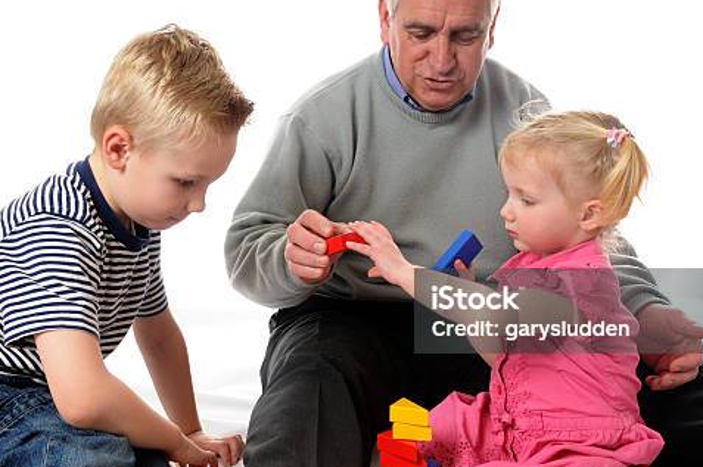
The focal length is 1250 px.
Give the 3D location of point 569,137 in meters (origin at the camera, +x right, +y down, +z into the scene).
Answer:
(0.32, -0.14, 1.83)

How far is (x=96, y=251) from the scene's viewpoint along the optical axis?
1704mm

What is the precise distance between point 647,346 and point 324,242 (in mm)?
585

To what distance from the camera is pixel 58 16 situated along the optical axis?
2985mm

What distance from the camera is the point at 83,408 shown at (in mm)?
1616

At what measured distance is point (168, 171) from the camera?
5.55 feet

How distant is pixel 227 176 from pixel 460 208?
99 cm

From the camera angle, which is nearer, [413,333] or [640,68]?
[413,333]

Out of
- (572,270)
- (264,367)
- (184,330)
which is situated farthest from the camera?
(184,330)

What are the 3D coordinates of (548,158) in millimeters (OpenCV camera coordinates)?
(290, -111, 1835)

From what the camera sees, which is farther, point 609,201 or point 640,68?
point 640,68

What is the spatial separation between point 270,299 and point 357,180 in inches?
10.3

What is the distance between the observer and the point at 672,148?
3.12 m

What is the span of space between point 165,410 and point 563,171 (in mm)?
764

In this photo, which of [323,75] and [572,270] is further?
[323,75]

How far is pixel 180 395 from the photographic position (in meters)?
2.03

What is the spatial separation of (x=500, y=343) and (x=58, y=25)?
1583 millimetres

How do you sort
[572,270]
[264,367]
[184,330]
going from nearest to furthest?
1. [572,270]
2. [264,367]
3. [184,330]

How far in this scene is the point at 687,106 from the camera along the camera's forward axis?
3113 mm

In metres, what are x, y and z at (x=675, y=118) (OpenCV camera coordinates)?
(0.81, -0.29, 3.11)

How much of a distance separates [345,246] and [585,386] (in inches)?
16.2

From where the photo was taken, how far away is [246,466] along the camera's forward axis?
1748 mm

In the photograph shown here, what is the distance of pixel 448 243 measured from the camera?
2187mm
